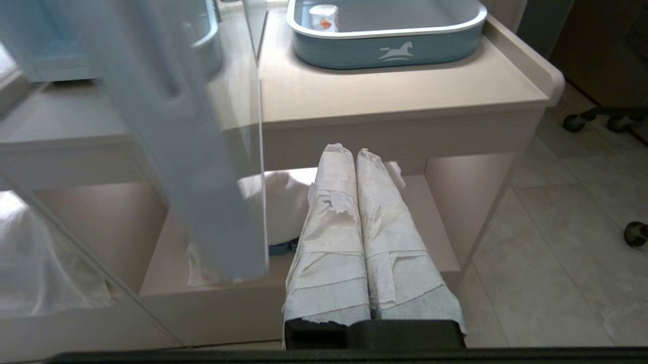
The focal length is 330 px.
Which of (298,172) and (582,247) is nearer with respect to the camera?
(298,172)

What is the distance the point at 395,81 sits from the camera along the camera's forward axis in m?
0.514

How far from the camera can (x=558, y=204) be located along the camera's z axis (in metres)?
1.427

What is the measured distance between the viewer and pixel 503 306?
3.749ft

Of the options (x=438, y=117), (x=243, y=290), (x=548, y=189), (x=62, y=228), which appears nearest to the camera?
(x=438, y=117)

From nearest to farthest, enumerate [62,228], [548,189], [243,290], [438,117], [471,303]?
[438,117] < [62,228] < [243,290] < [471,303] < [548,189]

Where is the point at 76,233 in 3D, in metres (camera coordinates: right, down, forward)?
(-0.483, 0.100, 0.637)

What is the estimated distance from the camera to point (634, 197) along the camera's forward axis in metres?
1.434

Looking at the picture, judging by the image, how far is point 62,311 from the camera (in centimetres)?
81.9

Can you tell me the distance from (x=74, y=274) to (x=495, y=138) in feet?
3.133

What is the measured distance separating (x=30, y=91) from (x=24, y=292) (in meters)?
0.553

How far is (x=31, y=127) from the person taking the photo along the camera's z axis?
47.7cm

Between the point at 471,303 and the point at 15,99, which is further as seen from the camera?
the point at 471,303

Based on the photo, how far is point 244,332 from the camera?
1.011 meters

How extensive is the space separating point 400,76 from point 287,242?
494 millimetres

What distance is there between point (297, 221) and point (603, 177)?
5.112 feet

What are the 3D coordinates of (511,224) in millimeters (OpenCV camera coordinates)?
(779, 175, 1368)

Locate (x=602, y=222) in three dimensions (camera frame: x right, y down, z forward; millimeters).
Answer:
(1154, 164, 1356)

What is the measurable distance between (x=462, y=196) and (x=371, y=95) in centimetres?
40.7

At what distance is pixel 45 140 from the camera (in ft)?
1.500

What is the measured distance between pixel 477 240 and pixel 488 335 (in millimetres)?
557

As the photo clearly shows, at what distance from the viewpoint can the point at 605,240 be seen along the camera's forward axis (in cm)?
129.8

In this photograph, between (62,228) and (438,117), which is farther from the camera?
(62,228)
